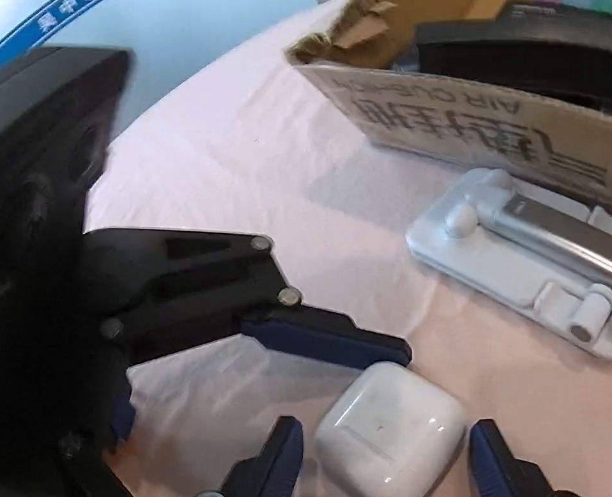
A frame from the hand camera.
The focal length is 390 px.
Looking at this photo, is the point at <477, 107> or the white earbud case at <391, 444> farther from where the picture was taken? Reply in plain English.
The point at <477, 107>.
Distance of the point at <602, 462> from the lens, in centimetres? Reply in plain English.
Its depth is about 9.4 cm.
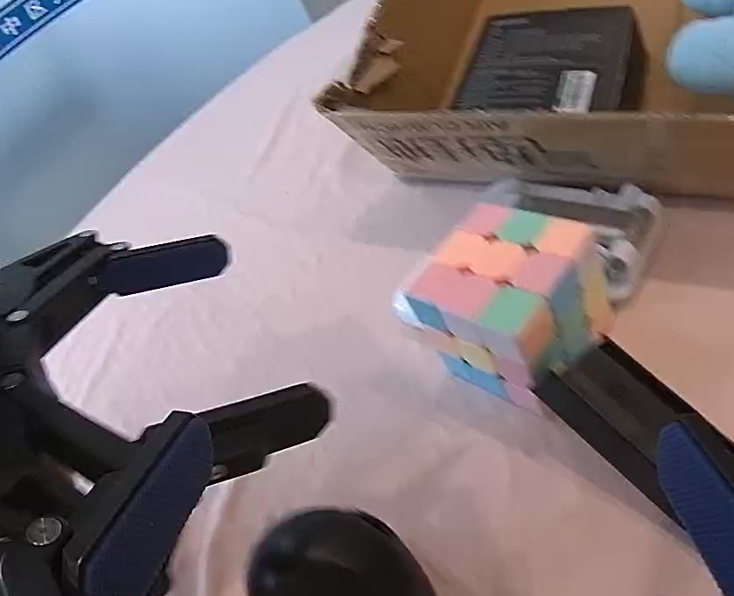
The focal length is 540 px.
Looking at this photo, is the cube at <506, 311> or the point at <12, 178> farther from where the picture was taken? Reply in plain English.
The point at <12, 178>.
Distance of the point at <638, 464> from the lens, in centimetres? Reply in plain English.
Its depth is about 15.1 cm.
